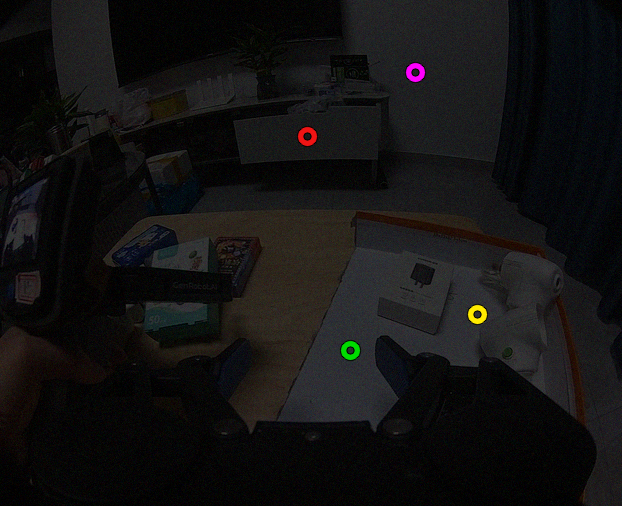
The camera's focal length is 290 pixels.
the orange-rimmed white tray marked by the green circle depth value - 9.4 inches.
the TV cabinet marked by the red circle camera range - 43.2 inches.
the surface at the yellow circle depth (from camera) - 9.9 inches.
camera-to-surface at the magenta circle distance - 47.0 inches.
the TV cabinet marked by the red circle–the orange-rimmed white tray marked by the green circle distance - 41.9 inches.
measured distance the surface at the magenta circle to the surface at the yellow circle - 58.9 inches.
